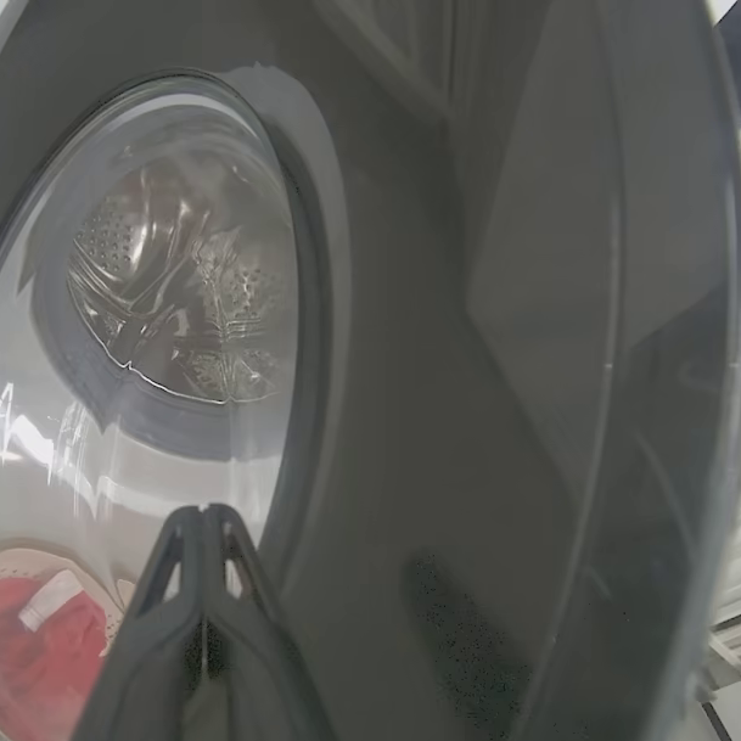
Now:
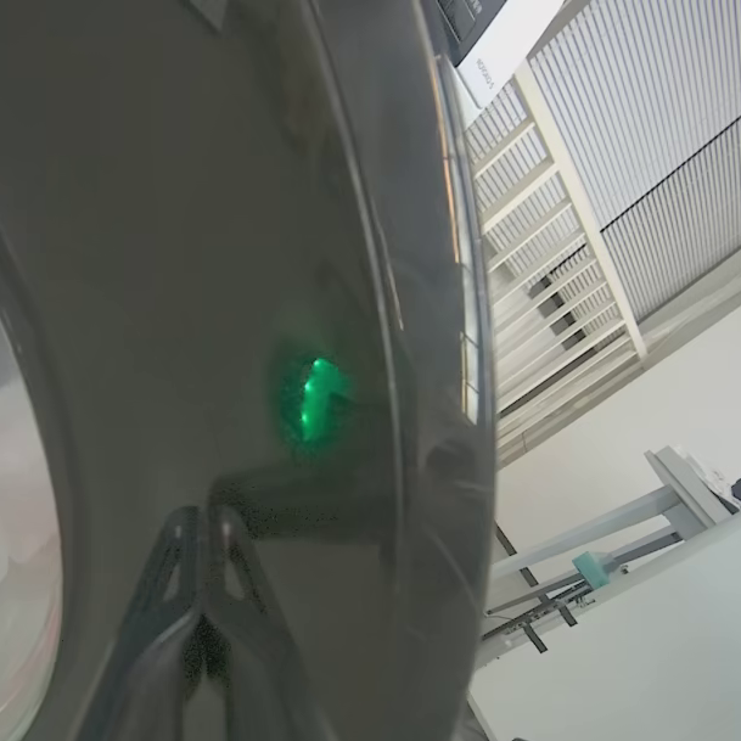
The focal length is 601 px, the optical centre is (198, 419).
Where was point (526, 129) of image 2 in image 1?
out of view
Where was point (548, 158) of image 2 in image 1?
out of view
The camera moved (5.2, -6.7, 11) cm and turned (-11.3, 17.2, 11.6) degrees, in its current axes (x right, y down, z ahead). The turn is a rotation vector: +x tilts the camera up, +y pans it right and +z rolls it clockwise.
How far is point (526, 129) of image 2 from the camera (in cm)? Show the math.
Same point in image 1: out of view, so can't triangulate
Depth ≈ 127.7 cm
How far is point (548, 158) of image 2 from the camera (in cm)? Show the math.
Same point in image 1: out of view, so can't triangulate
Depth ≈ 133.3 cm
